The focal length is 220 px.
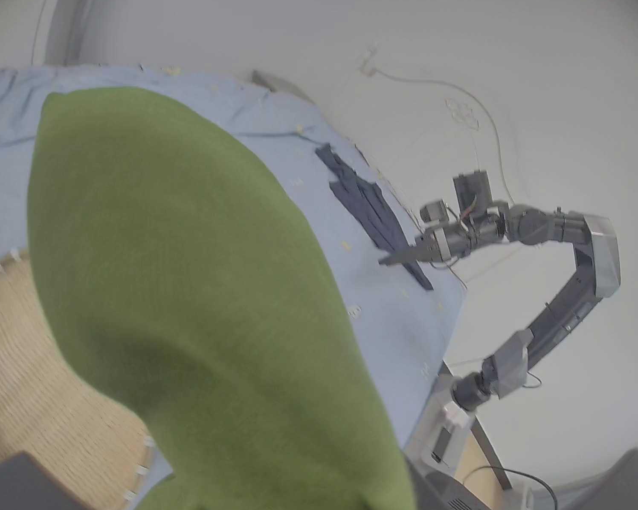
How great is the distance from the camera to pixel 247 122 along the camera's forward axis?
659 mm

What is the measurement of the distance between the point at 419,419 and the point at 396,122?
52.13 inches

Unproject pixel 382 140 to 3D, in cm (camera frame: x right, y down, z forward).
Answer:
(35.3, -65.9, 116.9)

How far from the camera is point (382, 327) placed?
1.657 feet

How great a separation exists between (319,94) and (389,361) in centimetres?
168.5

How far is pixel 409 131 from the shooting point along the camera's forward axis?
3.460ft

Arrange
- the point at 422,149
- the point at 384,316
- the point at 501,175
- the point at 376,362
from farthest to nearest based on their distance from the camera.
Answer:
the point at 422,149 → the point at 501,175 → the point at 384,316 → the point at 376,362

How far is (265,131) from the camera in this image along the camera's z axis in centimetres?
72.1

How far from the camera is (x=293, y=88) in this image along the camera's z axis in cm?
147.4

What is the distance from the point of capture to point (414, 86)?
0.974 m

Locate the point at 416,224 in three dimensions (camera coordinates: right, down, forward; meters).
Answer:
(0.522, -0.172, 1.133)

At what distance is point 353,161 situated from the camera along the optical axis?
115.6cm

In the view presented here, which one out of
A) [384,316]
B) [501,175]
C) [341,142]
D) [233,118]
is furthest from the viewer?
[341,142]

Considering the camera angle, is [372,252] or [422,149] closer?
[372,252]

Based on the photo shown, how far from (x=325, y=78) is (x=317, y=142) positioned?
830 mm

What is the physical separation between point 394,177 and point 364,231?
2.074 feet

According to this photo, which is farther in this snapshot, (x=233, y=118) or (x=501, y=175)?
(x=501, y=175)

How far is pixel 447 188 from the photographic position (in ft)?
3.262

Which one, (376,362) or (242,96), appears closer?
(376,362)

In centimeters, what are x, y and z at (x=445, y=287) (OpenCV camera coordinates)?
(57.8, 14.0, 91.1)

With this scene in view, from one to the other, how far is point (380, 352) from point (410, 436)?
0.200m

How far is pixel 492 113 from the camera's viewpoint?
0.789m

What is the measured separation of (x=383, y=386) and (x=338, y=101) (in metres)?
1.537
